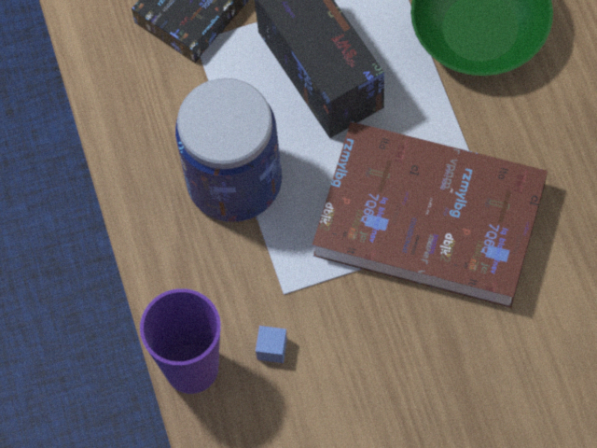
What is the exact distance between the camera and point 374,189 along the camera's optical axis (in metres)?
1.862

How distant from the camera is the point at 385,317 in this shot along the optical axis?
1.848 m

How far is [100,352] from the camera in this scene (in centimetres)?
252.5

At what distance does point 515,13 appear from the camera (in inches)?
76.94

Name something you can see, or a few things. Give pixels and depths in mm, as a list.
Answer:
- cup [183, 338]: 1828 mm
- book [430, 214]: 1851 mm

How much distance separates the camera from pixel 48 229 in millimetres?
2590

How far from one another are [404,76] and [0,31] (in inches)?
35.98

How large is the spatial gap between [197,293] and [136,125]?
24.8cm

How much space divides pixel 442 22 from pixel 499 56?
0.064 m

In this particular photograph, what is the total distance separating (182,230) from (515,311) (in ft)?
1.025

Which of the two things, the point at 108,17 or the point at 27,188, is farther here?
the point at 27,188

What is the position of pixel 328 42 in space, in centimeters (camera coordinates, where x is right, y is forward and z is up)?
(2.7, 186.7, 16.5)

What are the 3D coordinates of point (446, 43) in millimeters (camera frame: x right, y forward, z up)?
(140, 1945, 171)

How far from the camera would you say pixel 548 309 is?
6.055 ft

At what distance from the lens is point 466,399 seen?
5.960ft

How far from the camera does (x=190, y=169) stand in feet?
5.915

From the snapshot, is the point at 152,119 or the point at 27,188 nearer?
the point at 152,119

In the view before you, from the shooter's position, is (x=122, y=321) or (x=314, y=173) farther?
(x=122, y=321)
